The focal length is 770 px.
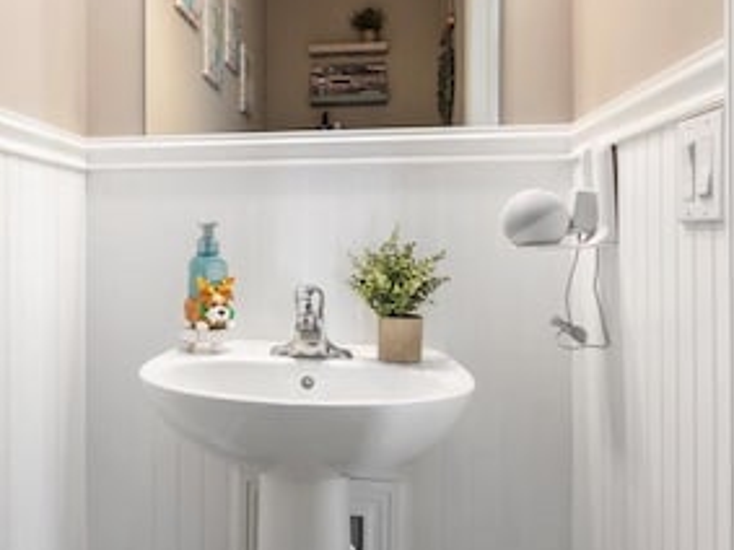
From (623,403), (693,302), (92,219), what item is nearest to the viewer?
(693,302)

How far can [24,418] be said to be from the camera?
130 centimetres

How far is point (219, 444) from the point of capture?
3.78 feet

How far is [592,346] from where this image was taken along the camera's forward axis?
53.1 inches

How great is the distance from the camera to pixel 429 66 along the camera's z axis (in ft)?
5.38

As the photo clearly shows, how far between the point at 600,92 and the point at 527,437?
0.66m

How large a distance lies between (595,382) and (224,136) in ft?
2.78

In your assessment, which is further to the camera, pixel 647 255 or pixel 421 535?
pixel 421 535

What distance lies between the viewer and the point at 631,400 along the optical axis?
1.24 m

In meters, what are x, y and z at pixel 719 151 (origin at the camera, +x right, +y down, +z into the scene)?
(0.37, -0.14, 0.94)

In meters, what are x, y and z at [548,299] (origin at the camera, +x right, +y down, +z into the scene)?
(0.33, 0.04, 1.59)

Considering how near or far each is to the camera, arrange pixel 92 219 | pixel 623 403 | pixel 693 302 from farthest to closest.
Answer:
pixel 92 219, pixel 623 403, pixel 693 302

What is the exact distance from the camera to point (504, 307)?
159 cm

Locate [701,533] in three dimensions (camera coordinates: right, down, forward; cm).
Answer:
(37, 29, 99)

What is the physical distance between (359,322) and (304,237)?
0.67ft

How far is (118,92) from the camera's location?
1.60 m

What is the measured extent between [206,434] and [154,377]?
15 cm

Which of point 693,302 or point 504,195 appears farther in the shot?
point 504,195

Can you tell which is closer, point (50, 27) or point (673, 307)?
point (673, 307)

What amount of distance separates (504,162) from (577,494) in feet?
2.10

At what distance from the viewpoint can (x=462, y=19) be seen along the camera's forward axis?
163cm

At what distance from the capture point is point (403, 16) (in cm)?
166

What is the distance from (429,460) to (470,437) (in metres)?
0.09
